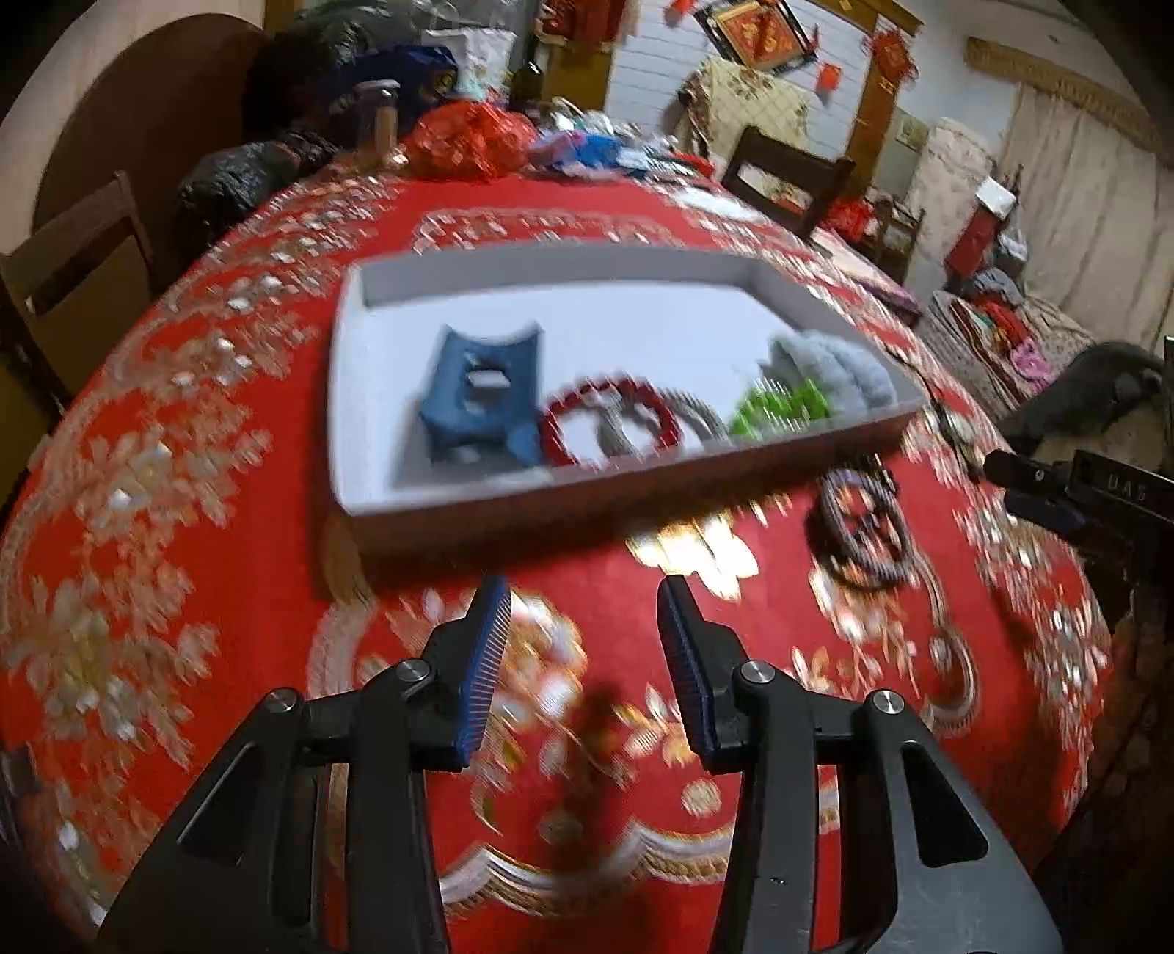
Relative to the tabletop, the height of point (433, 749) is 68 mm.
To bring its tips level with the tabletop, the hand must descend 24 mm.
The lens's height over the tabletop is 145 mm.
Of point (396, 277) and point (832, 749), point (832, 749) is higher.
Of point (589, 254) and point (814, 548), point (589, 254) is higher.
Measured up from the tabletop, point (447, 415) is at 28 mm.
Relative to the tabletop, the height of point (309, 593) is 0 mm.
